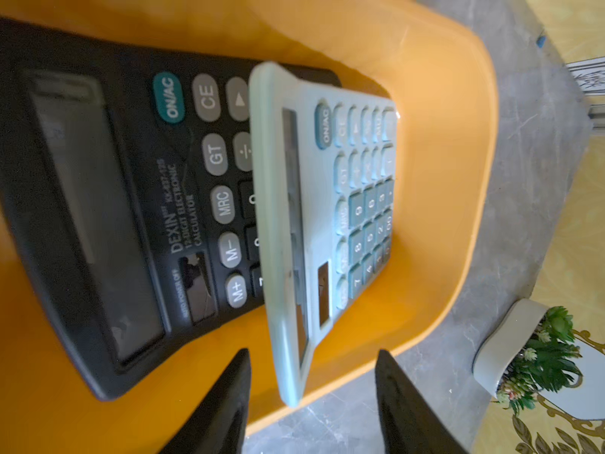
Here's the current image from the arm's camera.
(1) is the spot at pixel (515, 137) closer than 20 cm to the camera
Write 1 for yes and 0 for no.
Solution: 0
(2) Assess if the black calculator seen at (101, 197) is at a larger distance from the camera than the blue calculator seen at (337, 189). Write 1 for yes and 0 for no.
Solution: 0
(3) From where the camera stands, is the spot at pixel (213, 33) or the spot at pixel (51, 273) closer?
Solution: spot at pixel (51, 273)
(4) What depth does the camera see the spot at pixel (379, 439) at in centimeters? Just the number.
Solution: 30.7
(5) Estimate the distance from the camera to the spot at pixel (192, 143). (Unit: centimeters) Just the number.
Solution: 10.4
